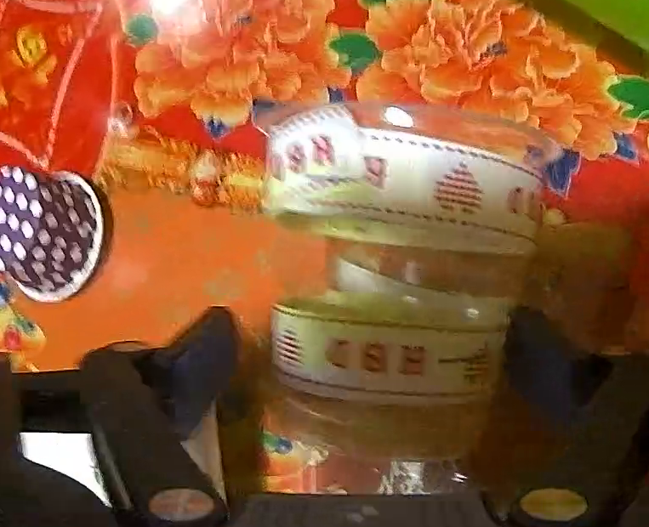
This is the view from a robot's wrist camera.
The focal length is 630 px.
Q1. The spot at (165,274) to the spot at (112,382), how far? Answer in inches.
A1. It's about 5.1 inches.

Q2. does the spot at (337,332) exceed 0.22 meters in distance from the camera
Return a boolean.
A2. False

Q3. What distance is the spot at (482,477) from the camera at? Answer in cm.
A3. Approximately 16.9 centimeters.

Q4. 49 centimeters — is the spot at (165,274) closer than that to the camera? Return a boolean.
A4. True

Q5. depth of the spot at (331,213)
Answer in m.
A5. It's about 0.119 meters away.

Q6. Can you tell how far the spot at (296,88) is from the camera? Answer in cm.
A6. 21.4 centimeters, roughly.

